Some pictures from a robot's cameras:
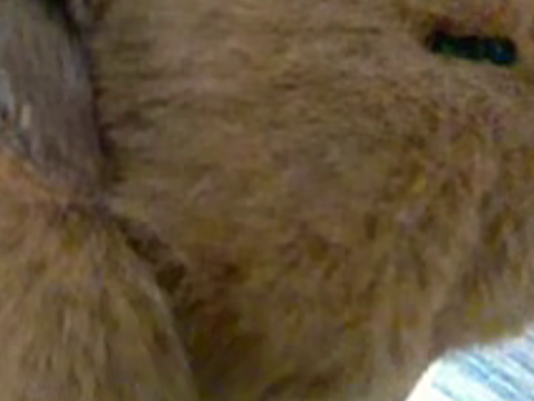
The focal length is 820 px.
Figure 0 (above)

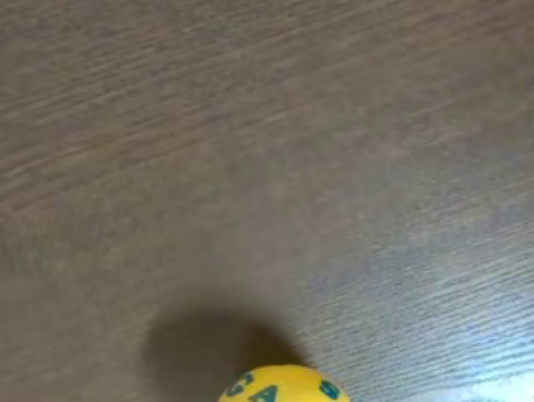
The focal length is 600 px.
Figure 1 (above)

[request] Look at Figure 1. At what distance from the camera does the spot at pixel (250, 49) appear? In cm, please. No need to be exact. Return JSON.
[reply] {"estimate_cm": 27}
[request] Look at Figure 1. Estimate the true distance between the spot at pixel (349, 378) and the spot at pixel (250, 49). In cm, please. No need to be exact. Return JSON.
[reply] {"estimate_cm": 16}
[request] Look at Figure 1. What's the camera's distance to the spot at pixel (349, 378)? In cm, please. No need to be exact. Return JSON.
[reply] {"estimate_cm": 28}
